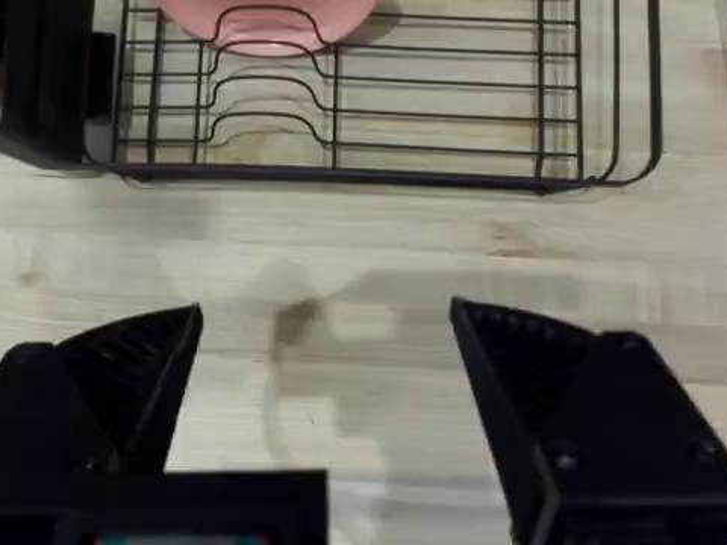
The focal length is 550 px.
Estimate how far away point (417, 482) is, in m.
0.43
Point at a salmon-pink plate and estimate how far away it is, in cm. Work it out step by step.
Pixel: (267, 29)
Opposite edges: (184, 28), (356, 28)
Span in pixels = 356 - 184 = 172 px
Actual span ≈ 13.3 cm
Distance from the camera = focal length × actual span / span in pixels = 550 × 13.3 / 172 = 42.5 cm
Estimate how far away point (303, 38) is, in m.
0.44
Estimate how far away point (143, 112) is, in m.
0.46
